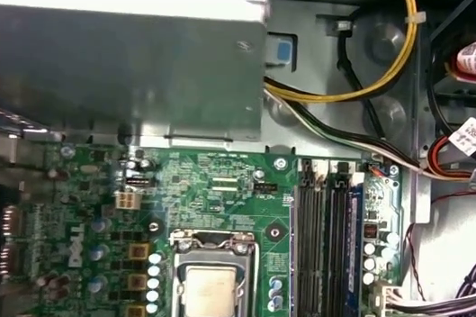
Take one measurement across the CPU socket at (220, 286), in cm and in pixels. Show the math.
Physical size ≈ 4.7 cm
Edge pixels: (172, 284), (250, 288)
Size in the image = √((250 - 172)² + (288 - 284)²) = 78 px
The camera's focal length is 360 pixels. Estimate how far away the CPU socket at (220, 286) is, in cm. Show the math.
Depth = focal length × physical size / size in the image = 360 × 4.7 / 78 = 21.7 cm
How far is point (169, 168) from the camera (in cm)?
22.4
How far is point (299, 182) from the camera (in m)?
0.222
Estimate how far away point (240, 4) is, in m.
0.085
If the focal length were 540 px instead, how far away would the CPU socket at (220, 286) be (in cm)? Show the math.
Depth = focal length × physical size / size in the image = 540 × 4.7 / 78 = 32.5 cm
